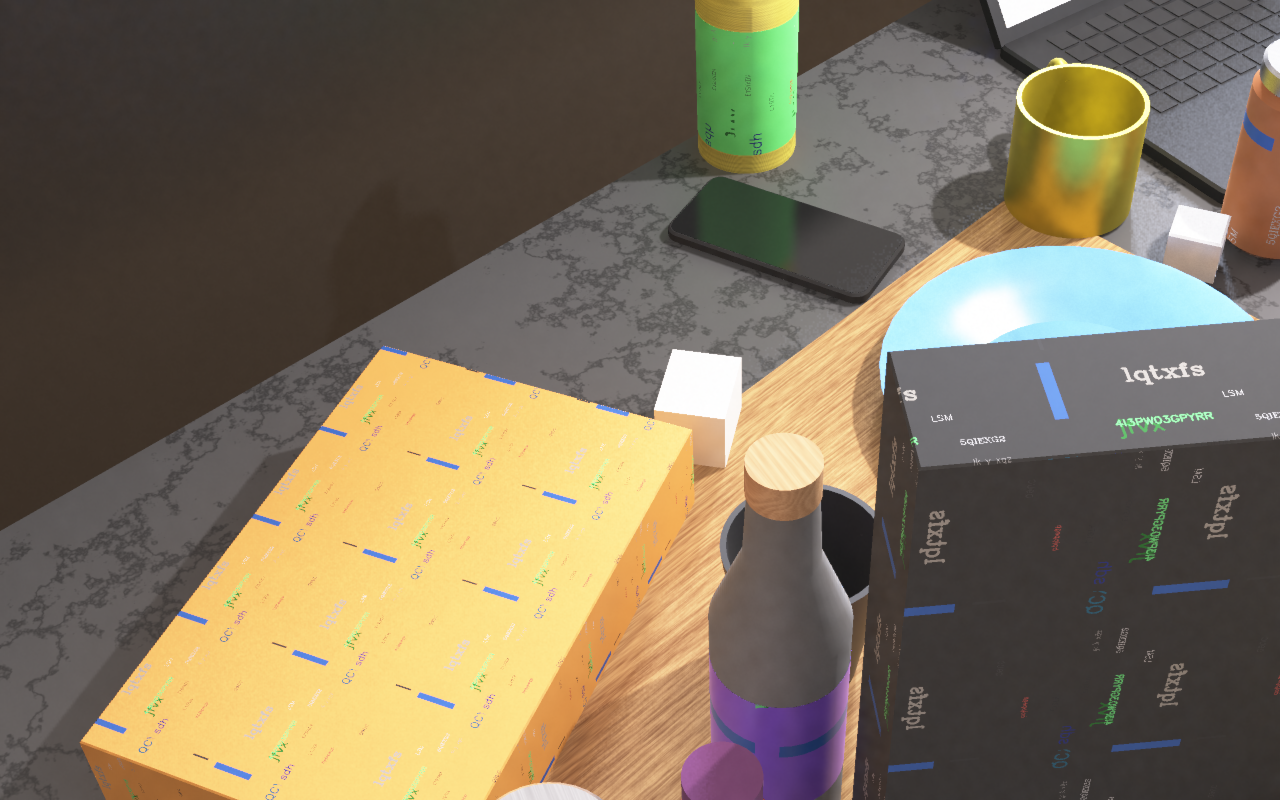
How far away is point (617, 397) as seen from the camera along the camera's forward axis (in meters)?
1.020

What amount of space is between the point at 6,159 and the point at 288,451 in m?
0.242

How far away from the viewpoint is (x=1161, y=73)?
1206 mm

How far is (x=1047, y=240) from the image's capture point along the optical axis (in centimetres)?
110.0

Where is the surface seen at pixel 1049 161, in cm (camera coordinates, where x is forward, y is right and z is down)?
(106.7, 25.0, -14.6)

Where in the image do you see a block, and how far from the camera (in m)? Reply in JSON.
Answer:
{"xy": [702, 402], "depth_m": 0.954}

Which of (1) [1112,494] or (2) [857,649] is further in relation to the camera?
(2) [857,649]

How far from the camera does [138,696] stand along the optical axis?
2.643 feet

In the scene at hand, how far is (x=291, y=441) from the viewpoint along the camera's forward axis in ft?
3.298

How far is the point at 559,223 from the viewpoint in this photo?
1137 millimetres

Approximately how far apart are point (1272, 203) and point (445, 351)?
1.657ft

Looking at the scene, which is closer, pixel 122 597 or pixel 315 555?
pixel 315 555

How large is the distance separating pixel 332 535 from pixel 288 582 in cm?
3.5

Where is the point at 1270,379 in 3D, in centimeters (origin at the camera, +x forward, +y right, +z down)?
(56.8, 20.5, -0.7)

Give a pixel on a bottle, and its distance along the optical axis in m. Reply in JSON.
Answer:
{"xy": [783, 630], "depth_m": 0.692}

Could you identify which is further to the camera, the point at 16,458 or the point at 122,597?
the point at 16,458

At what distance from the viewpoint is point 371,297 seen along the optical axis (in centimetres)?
128.9

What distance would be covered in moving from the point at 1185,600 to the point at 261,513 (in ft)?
1.551

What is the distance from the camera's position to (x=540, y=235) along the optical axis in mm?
1129
